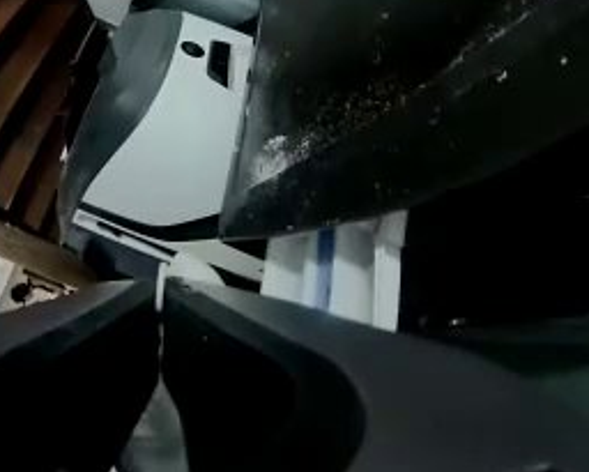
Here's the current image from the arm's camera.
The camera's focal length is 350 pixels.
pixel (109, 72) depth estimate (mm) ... 513
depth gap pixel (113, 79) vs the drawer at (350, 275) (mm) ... 182
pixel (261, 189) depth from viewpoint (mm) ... 356
